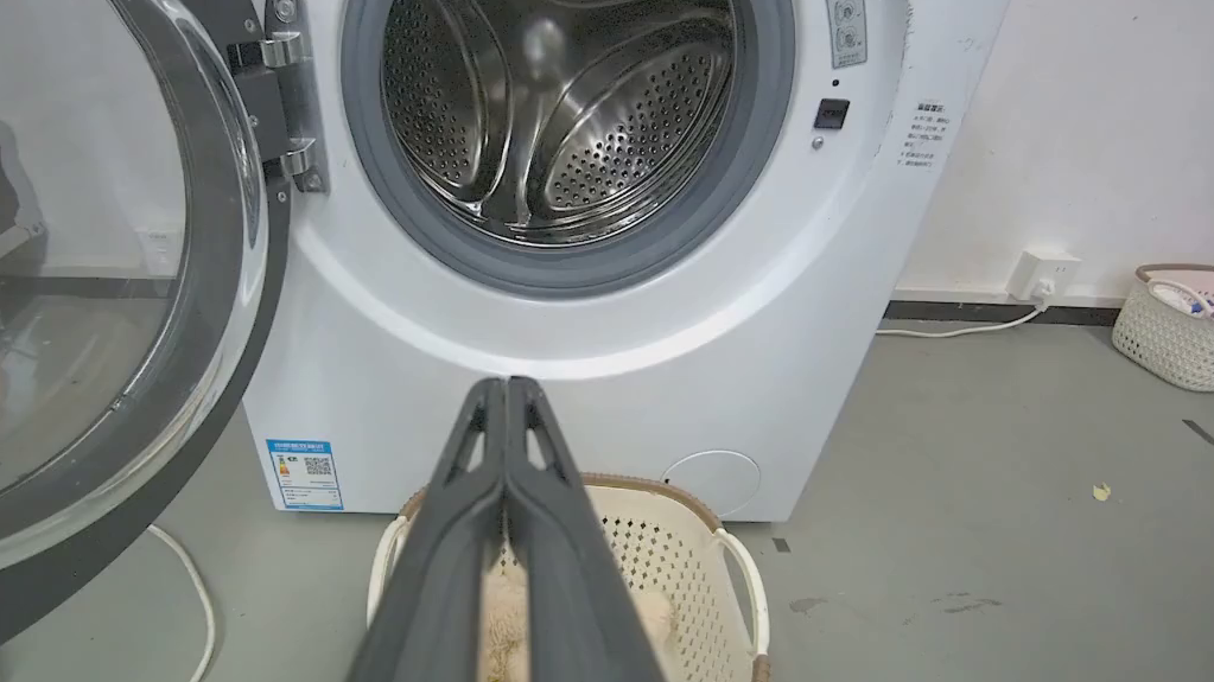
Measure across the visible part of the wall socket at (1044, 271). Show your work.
Real size ≈ 10.2 cm
Opposite edges: (1030, 300), (1055, 249)
Size in pixels = sqrt((1055 - 1030)^2 + (300 - 249)^2) = 57 px
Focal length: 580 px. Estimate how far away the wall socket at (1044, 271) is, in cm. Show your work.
Depth = focal length * real size / size in pixels = 580 * 10.2 / 57 = 103.8 cm
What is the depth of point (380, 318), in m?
0.53
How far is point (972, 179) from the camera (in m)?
0.99
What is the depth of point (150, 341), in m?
0.36
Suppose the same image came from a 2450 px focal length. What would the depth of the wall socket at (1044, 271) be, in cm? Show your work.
Depth = focal length * real size / size in pixels = 2450 * 10.2 / 57 = 438.4 cm
